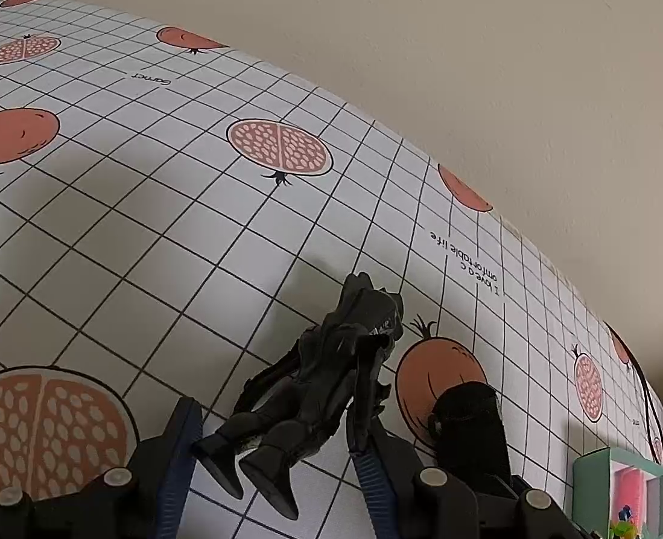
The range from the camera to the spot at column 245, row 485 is 111 millimeters.
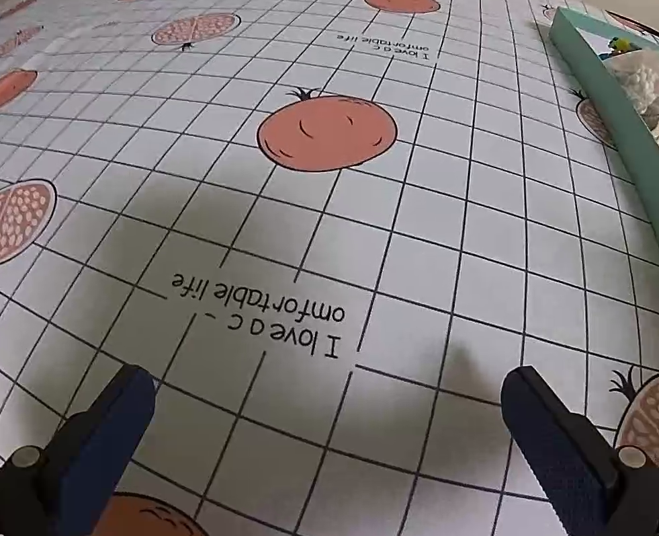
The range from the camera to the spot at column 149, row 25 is 291 millimeters.
